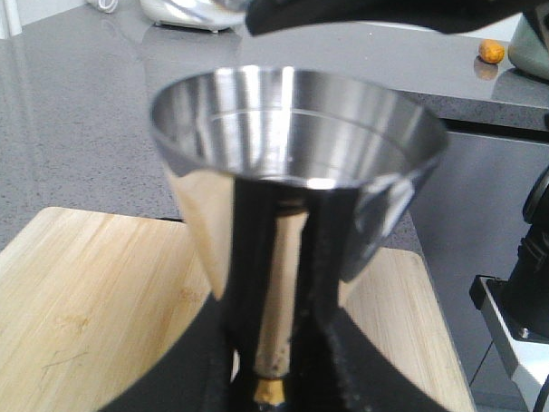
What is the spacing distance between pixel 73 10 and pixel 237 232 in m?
1.073

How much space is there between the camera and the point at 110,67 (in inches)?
26.46

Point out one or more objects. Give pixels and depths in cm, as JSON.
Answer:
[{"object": "steel jigger", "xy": [295, 160], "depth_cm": 12.5}]

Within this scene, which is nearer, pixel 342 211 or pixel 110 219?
pixel 342 211

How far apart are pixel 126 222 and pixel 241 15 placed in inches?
9.64

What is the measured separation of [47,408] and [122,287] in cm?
7.9

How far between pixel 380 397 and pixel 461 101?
78.7cm

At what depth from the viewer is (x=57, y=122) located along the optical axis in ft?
1.610

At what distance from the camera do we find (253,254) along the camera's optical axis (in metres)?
0.068

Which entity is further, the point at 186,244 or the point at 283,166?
the point at 186,244

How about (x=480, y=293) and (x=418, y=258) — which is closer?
(x=418, y=258)

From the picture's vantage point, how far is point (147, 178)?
415 millimetres

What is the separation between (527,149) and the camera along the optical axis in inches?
31.09

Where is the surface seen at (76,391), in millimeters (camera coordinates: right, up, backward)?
(-92, -86, -213)

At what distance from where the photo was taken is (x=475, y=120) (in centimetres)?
77.7

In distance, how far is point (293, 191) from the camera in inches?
2.36

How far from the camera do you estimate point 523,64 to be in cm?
91.7

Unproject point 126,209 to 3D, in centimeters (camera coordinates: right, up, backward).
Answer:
(-12.2, -0.2, -37.0)
